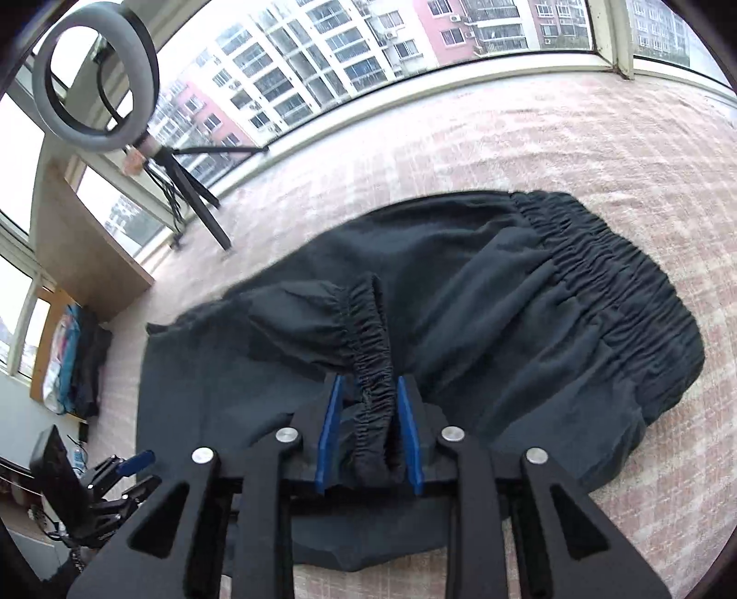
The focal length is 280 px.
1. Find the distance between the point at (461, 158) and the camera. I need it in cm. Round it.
Approximately 24 centimeters.
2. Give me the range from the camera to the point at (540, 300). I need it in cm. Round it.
Approximately 14 centimeters.
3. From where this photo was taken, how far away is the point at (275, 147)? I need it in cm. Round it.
Approximately 43 centimeters.
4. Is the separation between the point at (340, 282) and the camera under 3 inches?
No.
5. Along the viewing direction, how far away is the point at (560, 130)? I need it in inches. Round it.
Approximately 8 inches.
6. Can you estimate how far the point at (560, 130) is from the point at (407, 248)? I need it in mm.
Approximately 232 millimeters.
